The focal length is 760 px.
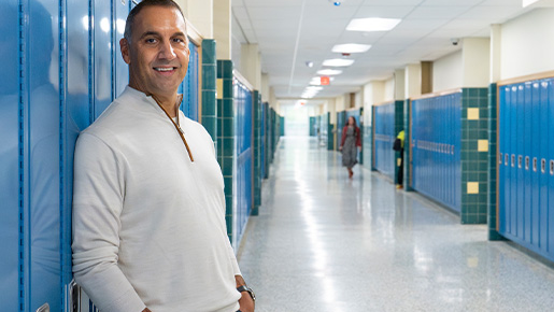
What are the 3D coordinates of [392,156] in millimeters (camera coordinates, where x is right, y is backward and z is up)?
(2624, -17275, -14)

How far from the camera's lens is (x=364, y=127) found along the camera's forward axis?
2284 centimetres

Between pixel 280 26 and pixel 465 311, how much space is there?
18.6ft

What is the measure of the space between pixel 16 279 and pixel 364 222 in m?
9.03

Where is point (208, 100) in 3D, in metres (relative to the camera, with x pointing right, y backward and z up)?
(-0.48, -5.29, 0.38)

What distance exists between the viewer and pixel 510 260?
7.54 metres

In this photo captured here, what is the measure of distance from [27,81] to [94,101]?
1.82 ft

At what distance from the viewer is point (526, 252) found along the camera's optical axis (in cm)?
807

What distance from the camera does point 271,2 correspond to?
8202mm

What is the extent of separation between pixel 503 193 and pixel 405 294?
3201 millimetres

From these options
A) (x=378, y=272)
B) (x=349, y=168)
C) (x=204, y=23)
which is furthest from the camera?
(x=349, y=168)

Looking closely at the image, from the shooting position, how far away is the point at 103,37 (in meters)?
2.12

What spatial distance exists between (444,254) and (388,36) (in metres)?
4.05

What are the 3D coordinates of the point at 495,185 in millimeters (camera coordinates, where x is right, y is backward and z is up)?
(2622, -9087, -356)

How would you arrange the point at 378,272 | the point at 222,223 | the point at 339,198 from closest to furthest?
the point at 222,223 < the point at 378,272 < the point at 339,198

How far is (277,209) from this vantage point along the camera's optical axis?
11.8 metres

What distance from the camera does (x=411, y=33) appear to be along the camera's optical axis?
34.8 feet

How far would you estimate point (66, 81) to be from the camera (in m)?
1.76

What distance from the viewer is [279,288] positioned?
6.19m

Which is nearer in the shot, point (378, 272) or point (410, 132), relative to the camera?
point (378, 272)

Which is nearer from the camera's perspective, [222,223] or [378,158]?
[222,223]

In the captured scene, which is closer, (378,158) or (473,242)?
(473,242)

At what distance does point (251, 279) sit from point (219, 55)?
212 cm
